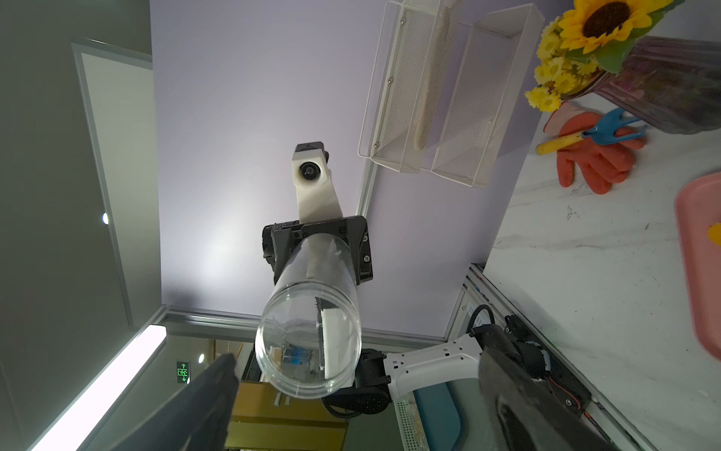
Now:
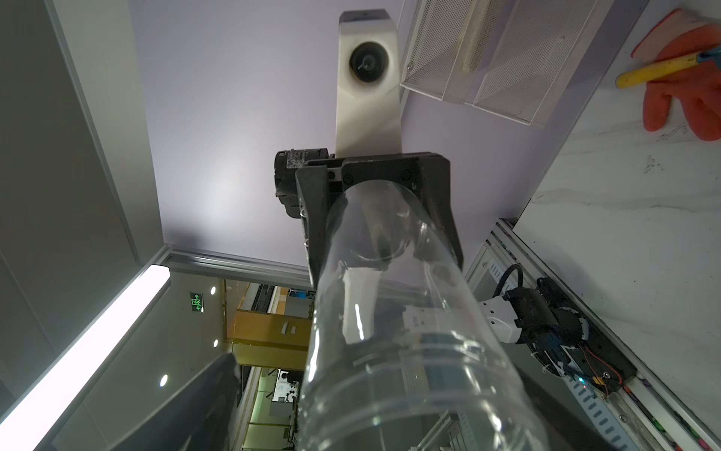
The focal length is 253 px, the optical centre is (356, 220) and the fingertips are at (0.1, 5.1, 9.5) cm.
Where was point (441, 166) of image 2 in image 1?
[358, 223]
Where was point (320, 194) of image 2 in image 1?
[285, 245]
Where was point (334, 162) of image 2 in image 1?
[297, 226]
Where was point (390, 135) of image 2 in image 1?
[331, 207]
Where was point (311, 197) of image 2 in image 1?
[279, 247]
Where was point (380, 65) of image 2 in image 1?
[316, 171]
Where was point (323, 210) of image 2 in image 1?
[285, 256]
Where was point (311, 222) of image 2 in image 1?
[277, 264]
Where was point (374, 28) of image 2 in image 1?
[310, 155]
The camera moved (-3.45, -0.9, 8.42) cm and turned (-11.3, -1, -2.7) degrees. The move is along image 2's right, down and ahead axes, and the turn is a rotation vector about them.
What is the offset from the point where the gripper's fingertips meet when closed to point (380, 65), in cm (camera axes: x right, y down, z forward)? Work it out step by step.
In image 1: (316, 171)
Lens distortion: small, but non-square pixels can throw off triangulation
Estimated depth ~ 14.4 cm
Right of the camera ~ 1.4 cm
Down from the camera ~ -8.2 cm
Offset = (right, down, depth) - fingertips = (1.4, -8.2, 14.4) - (0.1, 5.1, 9.5) = (1.3, -13.3, 4.9) cm
Is that point where the fingertips would close? no
